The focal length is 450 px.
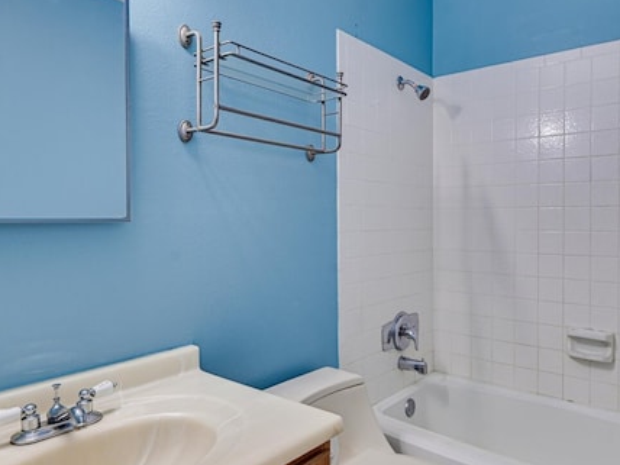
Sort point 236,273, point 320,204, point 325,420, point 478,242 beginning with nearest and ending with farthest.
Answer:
1. point 325,420
2. point 236,273
3. point 320,204
4. point 478,242

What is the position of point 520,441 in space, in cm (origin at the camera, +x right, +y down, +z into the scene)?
(102, 100, 212)

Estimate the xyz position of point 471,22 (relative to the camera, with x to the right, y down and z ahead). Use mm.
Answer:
(873, -1131, 2348)

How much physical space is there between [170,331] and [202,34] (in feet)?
2.85

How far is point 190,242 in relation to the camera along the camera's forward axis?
4.43 ft

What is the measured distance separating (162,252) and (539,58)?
6.43 feet

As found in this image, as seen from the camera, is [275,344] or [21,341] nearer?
[21,341]

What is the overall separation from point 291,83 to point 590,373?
184cm

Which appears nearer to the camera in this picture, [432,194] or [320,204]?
[320,204]

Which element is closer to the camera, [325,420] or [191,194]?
[325,420]

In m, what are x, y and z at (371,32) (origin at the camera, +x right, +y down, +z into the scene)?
(0.29, -0.92, 2.04)

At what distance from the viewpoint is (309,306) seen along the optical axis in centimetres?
174

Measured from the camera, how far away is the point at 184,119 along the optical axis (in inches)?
51.9

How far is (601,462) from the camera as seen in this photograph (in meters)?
1.88

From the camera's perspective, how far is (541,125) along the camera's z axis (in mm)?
2113

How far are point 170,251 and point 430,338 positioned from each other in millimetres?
1675

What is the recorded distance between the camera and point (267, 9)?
1554mm

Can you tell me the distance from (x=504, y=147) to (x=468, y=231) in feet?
1.55

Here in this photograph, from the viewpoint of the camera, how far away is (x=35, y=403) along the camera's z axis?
1.03 m

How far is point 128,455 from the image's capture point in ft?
3.33

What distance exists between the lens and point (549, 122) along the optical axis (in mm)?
2089

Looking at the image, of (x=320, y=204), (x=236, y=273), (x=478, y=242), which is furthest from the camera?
(x=478, y=242)

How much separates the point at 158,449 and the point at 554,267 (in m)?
1.86
